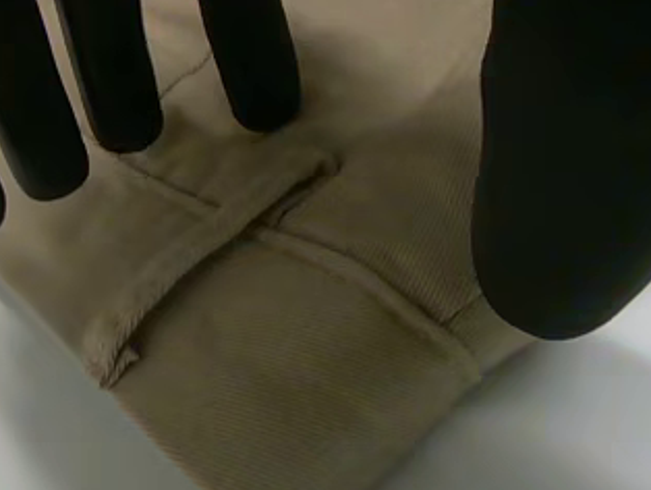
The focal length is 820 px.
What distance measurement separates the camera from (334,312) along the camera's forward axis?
0.413 ft

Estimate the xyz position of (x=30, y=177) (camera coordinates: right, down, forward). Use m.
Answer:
(-0.050, -0.011, 0.132)

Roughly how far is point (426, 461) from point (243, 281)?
0.041 meters

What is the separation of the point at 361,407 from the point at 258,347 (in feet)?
0.061

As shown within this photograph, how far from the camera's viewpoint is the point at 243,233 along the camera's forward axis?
0.460 feet

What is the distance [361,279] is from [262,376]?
0.070 feet

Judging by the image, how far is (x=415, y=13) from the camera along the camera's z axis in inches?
6.30

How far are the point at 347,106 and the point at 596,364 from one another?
2.44 inches

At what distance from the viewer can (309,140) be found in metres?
0.151

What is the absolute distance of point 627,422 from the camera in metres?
0.125

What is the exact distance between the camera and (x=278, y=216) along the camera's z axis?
0.140m

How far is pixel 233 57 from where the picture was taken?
0.495 ft

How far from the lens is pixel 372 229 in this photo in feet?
0.433

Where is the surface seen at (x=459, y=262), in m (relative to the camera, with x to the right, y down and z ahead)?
(0.020, 0.003, 0.126)

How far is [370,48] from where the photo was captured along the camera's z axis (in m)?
0.159

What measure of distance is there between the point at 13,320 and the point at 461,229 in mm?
108

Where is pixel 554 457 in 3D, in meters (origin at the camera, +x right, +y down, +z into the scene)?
(0.033, 0.031, 0.123)
